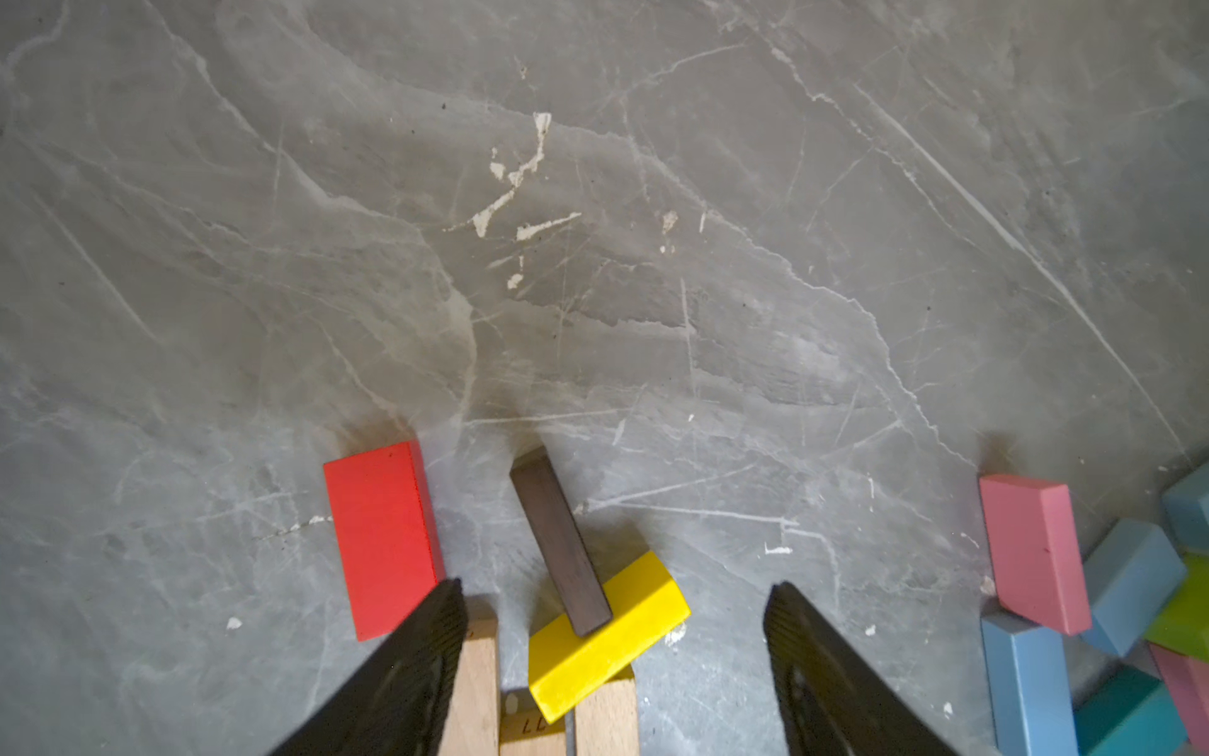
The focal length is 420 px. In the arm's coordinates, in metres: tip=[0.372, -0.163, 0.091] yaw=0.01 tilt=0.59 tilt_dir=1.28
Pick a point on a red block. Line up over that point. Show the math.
Red block: at (384, 521)
Going straight down, the gripper lands at: (577, 531)
Offset right in the image ≈ -0.068 m
Offset up in the image ≈ 0.004 m
Image right, in the arm's axes = (cos(yaw), sin(yaw)) = (cos(0.01), sin(0.01)) = (1.000, 0.010)
Image up, in the arm's axes = (-sin(yaw), cos(yaw)) = (-0.010, 1.000)
Move = offset right × image right + offset up × image up = -0.068 × (1.000, 0.010) + 0.004 × (-0.010, 1.000) = (-0.068, 0.003) m
Target = tip + move = (0.372, -0.163) + (-0.068, 0.003) = (0.304, -0.160) m
Length of the move = √((-0.068)² + 0.003²) = 0.068 m
Lined up to begin with (within 0.02 m)? 0.068 ≥ 0.02, so no
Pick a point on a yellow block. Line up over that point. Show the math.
Yellow block: at (573, 665)
Going straight down, the gripper lands at: (577, 531)
Offset right in the image ≈ -0.001 m
Offset up in the image ≈ -0.044 m
Image right, in the arm's axes = (cos(yaw), sin(yaw)) = (cos(0.01), sin(0.01)) = (1.000, 0.010)
Image up, in the arm's axes = (-sin(yaw), cos(yaw)) = (-0.010, 1.000)
Move = offset right × image right + offset up × image up = -0.001 × (1.000, 0.010) + (-0.044) × (-0.010, 1.000) = (-0.001, -0.044) m
Target = tip + move = (0.372, -0.163) + (-0.001, -0.044) = (0.371, -0.207) m
Length of the move = √((-0.001)² + (-0.044)²) = 0.044 m
Lined up to begin with (within 0.02 m)? 0.044 ≥ 0.02, so no
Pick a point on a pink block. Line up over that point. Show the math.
Pink block: at (1026, 508)
Going straight down, the gripper lands at: (577, 531)
Offset right in the image ≈ 0.208 m
Offset up in the image ≈ -0.003 m
Image right, in the arm's axes = (cos(yaw), sin(yaw)) = (cos(0.01), sin(0.01)) = (1.000, 0.010)
Image up, in the arm's axes = (-sin(yaw), cos(yaw)) = (-0.010, 1.000)
Move = offset right × image right + offset up × image up = 0.208 × (1.000, 0.010) + (-0.003) × (-0.010, 1.000) = (0.208, -0.001) m
Target = tip + move = (0.372, -0.163) + (0.208, -0.001) = (0.580, -0.164) m
Length of the move = √(0.208² + (-0.001)²) = 0.208 m
Lined up to begin with (within 0.02 m)? 0.208 ≥ 0.02, so no
